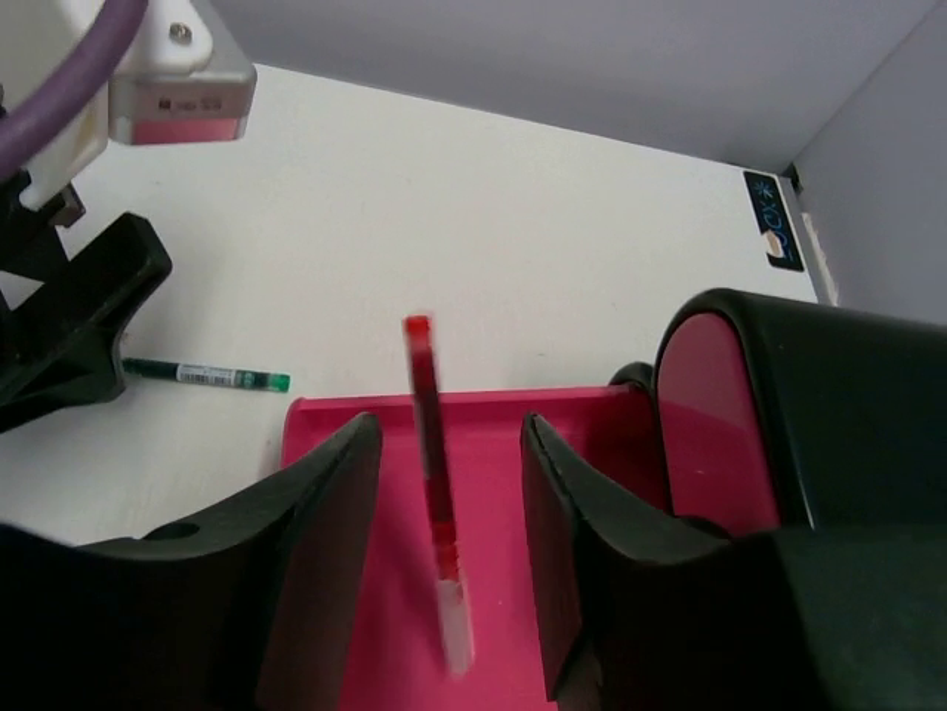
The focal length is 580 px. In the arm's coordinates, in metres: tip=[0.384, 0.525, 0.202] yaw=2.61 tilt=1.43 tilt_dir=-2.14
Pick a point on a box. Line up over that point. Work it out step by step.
Box: pixel (844, 415)
Spot straight below the gripper: (386, 543)
Error right in the picture ~ 0.123 m
Error up in the picture ~ 0.016 m
Picture right, in the arm's axes = (cos(yaw), sin(yaw)) = (cos(2.61), sin(2.61)) = (-0.862, 0.507)
Picture up, in the arm's axes = (-sin(yaw), cos(yaw)) = (-0.507, -0.862)
Move = error right * picture right + error up * picture up = 0.123 * (-0.862, 0.507) + 0.016 * (-0.507, -0.862) = (-0.114, 0.049) m
New position = tip + move = (0.384, 0.525) + (-0.114, 0.049) = (0.270, 0.574) m
Distance to move = sqrt((-0.114)**2 + 0.049**2) = 0.124 m
Lined up to begin with (within 0.02 m)? 0.124 >= 0.02, so no
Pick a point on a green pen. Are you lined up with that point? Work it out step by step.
Green pen: pixel (207, 376)
Spot straight below the gripper: (386, 543)
Error right in the picture ~ -0.101 m
Error up in the picture ~ 0.095 m
Picture right, in the arm's axes = (cos(yaw), sin(yaw)) = (cos(2.61), sin(2.61)) = (-0.862, 0.507)
Picture up, in the arm's axes = (-sin(yaw), cos(yaw)) = (-0.507, -0.862)
Move = error right * picture right + error up * picture up = -0.101 * (-0.862, 0.507) + 0.095 * (-0.507, -0.862) = (0.039, -0.133) m
New position = tip + move = (0.384, 0.525) + (0.039, -0.133) = (0.423, 0.392) m
Distance to move = sqrt(0.039**2 + (-0.133)**2) = 0.139 m
Lined up (within 0.02 m)? 0.139 >= 0.02, so no
